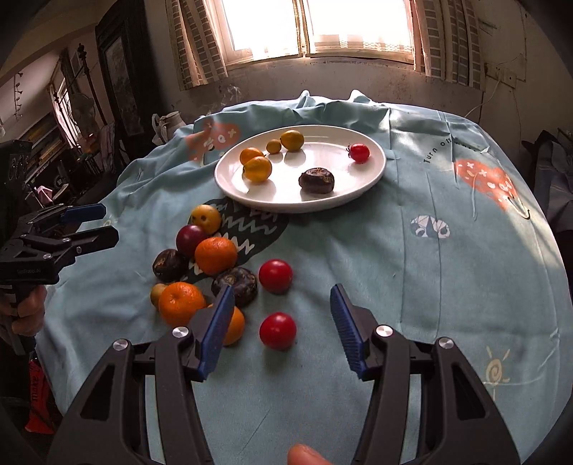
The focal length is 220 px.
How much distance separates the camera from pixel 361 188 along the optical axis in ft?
0.755

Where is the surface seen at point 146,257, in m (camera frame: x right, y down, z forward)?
(-0.191, 0.033, 0.261)

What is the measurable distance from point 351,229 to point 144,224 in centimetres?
31.2

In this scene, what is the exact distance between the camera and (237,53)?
35.72 inches

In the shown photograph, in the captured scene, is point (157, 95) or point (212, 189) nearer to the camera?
point (212, 189)

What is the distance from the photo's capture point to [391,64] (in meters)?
0.708

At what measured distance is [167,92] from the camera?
1.232 meters

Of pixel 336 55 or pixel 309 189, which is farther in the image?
pixel 336 55

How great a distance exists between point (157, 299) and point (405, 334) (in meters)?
0.233

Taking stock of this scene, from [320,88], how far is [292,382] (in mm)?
1199

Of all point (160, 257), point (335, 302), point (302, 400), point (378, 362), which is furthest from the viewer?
point (160, 257)

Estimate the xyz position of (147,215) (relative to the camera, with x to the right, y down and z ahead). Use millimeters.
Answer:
(-232, -31, 322)

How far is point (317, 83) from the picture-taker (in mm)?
934

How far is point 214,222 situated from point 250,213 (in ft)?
0.154

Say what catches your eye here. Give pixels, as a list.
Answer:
- white plate (372, 167)

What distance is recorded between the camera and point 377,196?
0.860 ft

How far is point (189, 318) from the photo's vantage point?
16.7 centimetres

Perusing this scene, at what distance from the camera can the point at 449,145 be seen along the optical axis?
305mm
